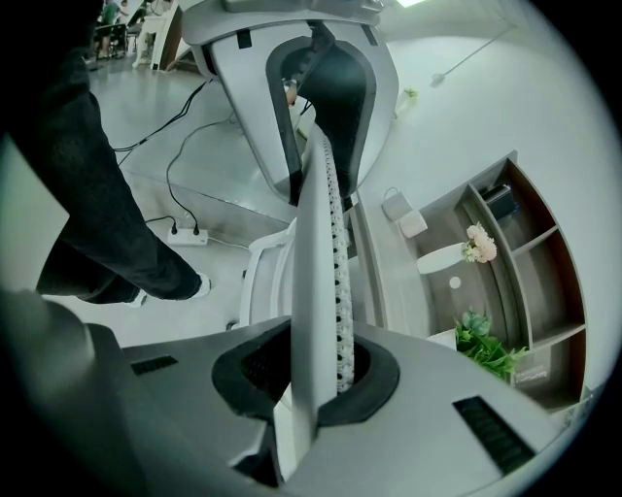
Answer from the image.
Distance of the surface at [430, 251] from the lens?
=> Close to 564 mm.
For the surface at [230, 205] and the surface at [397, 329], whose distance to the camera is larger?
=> The surface at [230, 205], by depth.
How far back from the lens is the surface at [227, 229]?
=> The surface at [227, 229] sits about 809 mm away.
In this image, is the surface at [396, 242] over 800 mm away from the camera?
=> no
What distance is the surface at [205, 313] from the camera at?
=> 601 mm.
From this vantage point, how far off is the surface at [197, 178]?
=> 584 mm, roughly.
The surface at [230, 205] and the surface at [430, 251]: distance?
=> Best guess: 976 mm.
